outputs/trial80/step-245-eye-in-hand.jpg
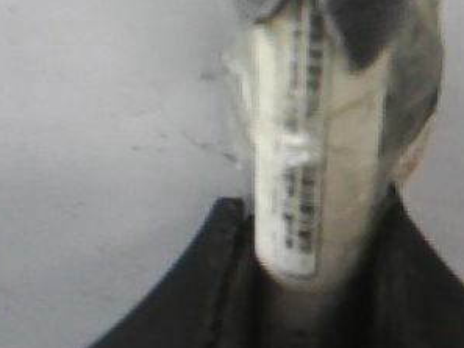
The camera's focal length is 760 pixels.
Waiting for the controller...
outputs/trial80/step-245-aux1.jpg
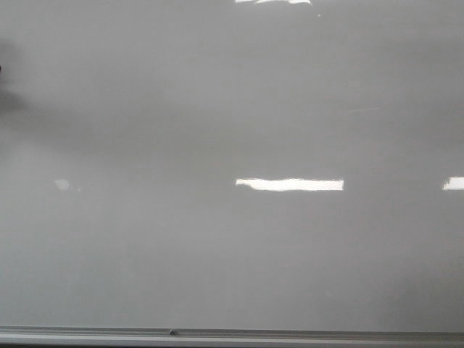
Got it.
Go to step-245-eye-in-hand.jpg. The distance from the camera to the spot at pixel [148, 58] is 11.1 centimeters.
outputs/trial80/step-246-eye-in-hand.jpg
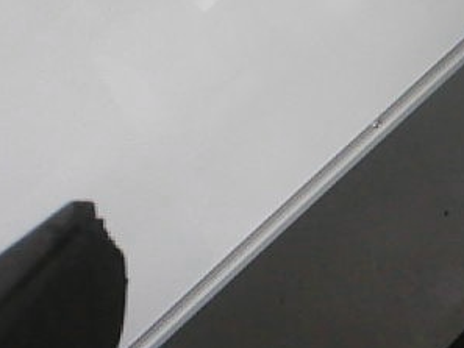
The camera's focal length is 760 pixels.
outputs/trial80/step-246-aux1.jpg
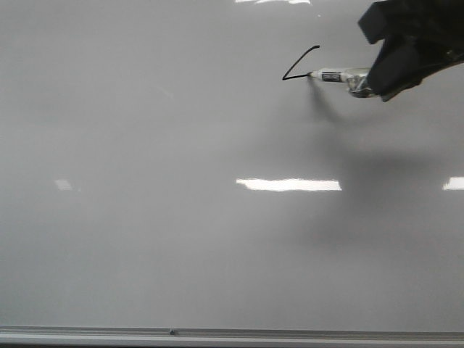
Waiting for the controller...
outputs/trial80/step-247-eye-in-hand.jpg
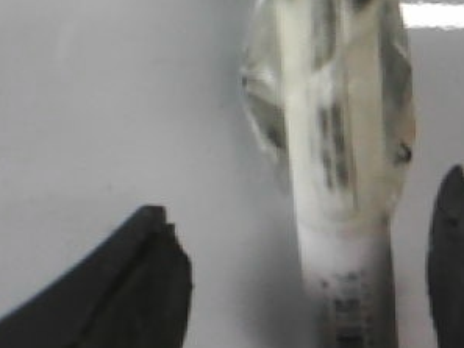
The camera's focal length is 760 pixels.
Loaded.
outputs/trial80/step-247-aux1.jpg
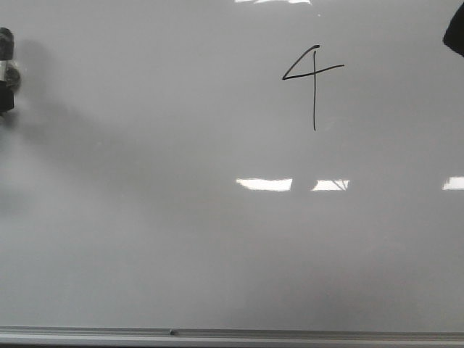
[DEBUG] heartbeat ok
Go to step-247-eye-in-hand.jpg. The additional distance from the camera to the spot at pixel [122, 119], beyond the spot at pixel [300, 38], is 3.4 centimeters.
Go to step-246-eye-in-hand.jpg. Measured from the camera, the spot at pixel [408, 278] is 114.4 centimeters away.
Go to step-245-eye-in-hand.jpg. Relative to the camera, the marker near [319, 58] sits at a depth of 8.3 centimeters.
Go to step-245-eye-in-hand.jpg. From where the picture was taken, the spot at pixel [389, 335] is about 9.2 centimeters away.
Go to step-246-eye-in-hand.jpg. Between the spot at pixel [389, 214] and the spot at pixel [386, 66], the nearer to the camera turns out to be the spot at pixel [386, 66].
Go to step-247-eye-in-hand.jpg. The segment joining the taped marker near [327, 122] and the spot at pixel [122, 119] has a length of 4.5 centimeters.
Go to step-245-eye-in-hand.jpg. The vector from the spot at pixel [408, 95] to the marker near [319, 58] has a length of 2.1 centimeters.
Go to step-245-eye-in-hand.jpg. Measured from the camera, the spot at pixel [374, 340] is 10.2 centimeters away.
